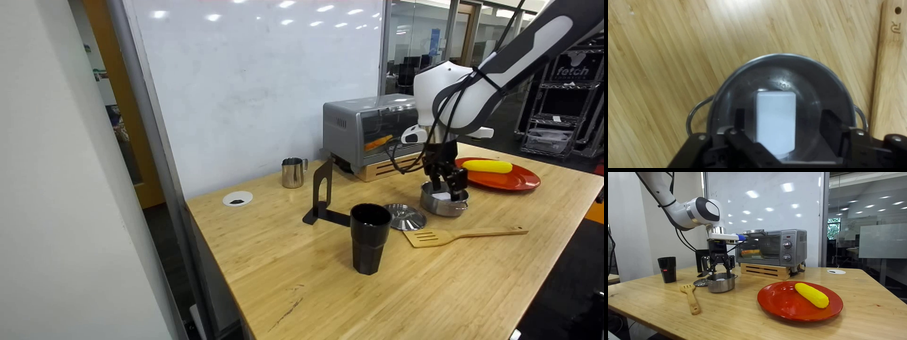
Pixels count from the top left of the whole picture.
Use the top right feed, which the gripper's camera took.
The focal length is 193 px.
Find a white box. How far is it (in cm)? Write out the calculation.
Position in the image: (775, 118)
Endpoints: (756, 124), (795, 124)
Apparent size = 795 - 756 = 39 px
True size: about 3.3 cm
Distance = focal length * true size / apparent size = 193 * 3.3 / 39 = 16.3 cm
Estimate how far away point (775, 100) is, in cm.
16.0
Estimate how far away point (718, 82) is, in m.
0.200
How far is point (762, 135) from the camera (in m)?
0.161
